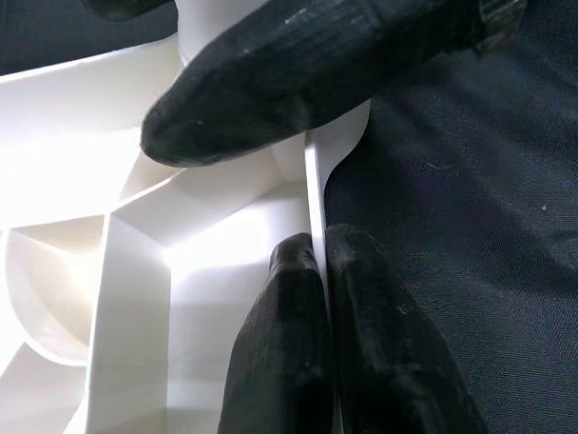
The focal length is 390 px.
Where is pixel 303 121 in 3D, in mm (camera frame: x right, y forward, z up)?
(3, 81, 20)

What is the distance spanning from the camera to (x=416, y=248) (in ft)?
0.435

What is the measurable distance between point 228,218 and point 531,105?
12.3 cm

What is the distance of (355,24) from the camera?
2.44 inches

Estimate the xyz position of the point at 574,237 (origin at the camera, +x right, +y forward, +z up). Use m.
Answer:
(0.092, 0.124, -0.007)

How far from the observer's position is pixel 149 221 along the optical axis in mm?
143

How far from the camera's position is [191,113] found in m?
0.079

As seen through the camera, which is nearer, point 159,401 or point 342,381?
point 342,381

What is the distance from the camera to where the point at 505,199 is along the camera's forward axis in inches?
5.15

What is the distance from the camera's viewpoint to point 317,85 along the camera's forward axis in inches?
2.77

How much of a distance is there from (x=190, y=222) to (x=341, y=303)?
0.329 feet

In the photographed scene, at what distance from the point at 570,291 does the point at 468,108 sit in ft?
0.237

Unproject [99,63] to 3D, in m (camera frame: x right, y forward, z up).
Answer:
(-0.076, 0.155, 0.062)

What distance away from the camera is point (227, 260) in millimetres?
158

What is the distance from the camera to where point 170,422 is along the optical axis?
0.438ft

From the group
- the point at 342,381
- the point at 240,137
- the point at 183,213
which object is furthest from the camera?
the point at 183,213

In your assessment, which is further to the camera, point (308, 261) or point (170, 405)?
point (170, 405)

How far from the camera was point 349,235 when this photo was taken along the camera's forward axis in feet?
0.283

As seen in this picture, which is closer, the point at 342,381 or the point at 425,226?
the point at 342,381

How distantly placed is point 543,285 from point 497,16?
90mm

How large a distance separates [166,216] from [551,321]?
132mm

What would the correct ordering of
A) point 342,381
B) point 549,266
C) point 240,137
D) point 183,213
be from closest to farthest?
point 342,381
point 240,137
point 549,266
point 183,213
